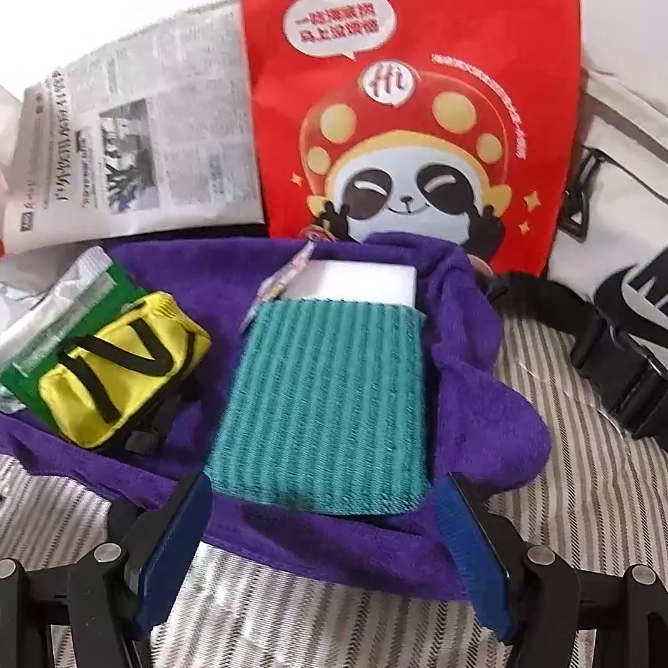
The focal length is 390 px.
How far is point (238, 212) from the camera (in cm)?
29.1
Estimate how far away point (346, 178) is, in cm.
24.9
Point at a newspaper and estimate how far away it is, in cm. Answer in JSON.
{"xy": [142, 157], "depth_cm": 26.9}
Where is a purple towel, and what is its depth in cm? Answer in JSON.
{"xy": [492, 426], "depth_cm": 14.9}
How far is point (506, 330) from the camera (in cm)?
24.9
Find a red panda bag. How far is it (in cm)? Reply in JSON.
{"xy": [411, 107], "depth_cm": 20.3}
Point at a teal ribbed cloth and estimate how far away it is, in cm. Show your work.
Position in the image: (323, 408)
Edge pixels: (227, 407), (424, 407)
Size in pixels = 424 − 227 = 197 px
Physical size ≈ 8.3 cm
Depth = focal length × physical size ÷ size in pixels = 390 × 8.3 ÷ 197 = 16.4 cm
